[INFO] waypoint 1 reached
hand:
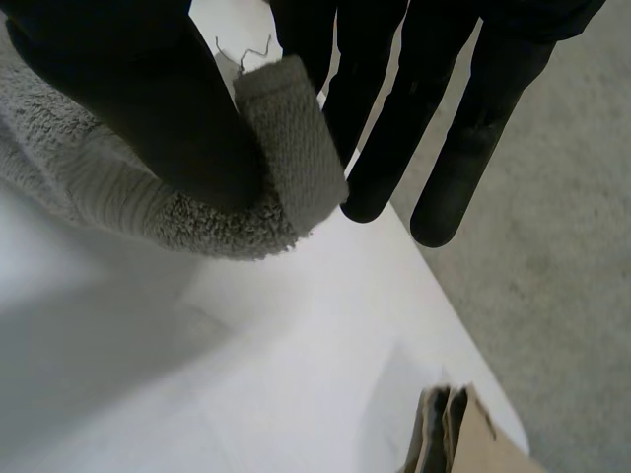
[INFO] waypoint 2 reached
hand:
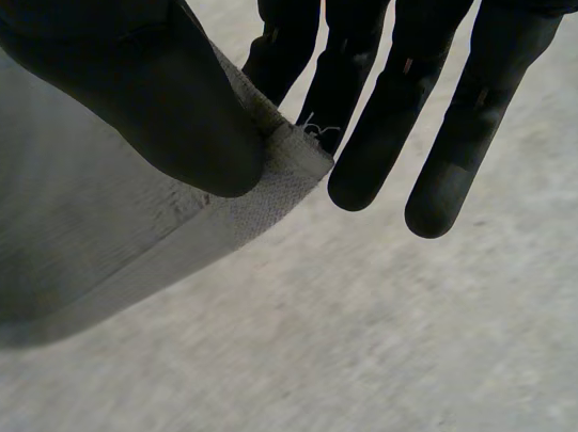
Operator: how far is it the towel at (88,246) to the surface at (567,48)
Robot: About 85.6cm.
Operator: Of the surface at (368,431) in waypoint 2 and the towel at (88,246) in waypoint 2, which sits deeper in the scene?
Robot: The surface at (368,431) in waypoint 2.
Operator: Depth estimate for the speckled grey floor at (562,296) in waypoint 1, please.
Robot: About 58.2cm.
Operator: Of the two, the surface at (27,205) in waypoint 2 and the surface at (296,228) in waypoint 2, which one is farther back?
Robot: The surface at (296,228) in waypoint 2.
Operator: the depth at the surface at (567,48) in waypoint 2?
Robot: About 74.7cm.
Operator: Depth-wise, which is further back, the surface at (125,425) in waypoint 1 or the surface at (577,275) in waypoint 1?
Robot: The surface at (577,275) in waypoint 1.
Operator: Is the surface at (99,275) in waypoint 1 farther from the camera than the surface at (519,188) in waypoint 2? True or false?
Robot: False.
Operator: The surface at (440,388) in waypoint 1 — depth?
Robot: About 44.3cm.
